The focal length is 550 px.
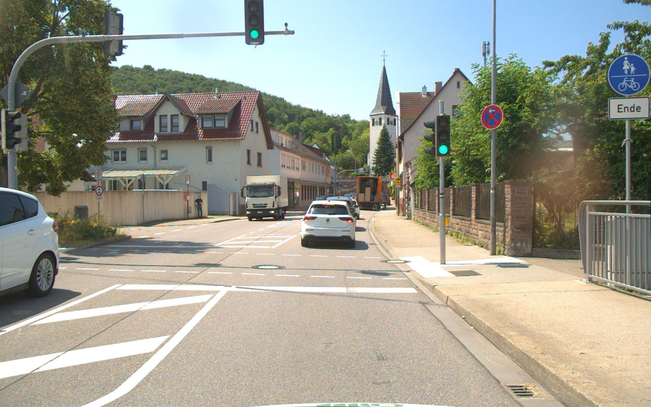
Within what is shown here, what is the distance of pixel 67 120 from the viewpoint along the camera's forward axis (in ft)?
59.5

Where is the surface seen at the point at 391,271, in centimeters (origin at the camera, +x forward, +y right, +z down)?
(1161, 129, 144)

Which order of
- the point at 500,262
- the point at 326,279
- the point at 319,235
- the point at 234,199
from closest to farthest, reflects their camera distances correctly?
1. the point at 326,279
2. the point at 500,262
3. the point at 319,235
4. the point at 234,199

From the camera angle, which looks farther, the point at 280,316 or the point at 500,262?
the point at 500,262

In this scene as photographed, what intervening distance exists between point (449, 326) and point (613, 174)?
836 centimetres

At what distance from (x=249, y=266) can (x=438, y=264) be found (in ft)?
14.0

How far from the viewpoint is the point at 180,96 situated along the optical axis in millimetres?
56548

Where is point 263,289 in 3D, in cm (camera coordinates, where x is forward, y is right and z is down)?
(903, -111, 140)

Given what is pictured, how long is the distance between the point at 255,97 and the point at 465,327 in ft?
165

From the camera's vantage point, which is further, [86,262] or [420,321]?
[86,262]

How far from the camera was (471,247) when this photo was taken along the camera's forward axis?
1569 centimetres

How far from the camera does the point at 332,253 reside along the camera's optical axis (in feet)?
50.5

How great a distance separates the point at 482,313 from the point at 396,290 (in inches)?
98.4

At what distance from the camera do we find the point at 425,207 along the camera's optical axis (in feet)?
98.6

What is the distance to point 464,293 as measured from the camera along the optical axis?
26.9ft

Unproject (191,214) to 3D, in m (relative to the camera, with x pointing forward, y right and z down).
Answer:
(40.92, -10.42, 0.98)

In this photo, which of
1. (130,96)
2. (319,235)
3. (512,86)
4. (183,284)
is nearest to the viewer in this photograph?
(183,284)

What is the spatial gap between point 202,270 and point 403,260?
5001mm

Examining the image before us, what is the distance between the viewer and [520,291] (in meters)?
8.30

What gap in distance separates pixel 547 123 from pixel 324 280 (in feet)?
26.4

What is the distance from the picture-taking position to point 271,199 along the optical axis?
1506 inches

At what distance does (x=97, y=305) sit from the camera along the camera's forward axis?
7.63 m

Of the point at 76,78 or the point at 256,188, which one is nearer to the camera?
the point at 76,78
